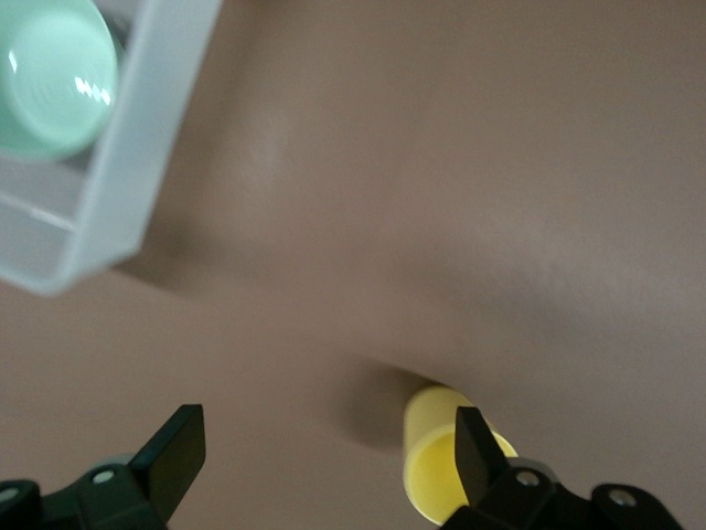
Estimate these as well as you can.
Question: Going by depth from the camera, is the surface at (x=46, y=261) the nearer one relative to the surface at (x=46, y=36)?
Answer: yes

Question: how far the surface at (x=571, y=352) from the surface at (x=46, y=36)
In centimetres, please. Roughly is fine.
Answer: 47

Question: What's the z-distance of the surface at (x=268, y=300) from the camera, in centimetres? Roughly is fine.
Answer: 34

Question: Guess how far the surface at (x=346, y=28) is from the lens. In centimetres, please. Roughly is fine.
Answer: 31

